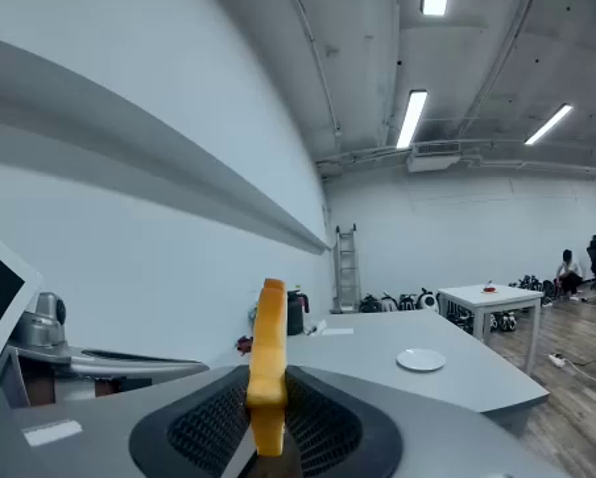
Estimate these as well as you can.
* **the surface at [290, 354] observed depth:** 2.2 feet
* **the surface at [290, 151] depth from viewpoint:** 5.6 feet
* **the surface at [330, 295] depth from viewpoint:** 11.0 feet
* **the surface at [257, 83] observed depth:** 3.8 feet
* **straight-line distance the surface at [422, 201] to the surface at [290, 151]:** 9.6 feet
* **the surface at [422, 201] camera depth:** 11.4 feet
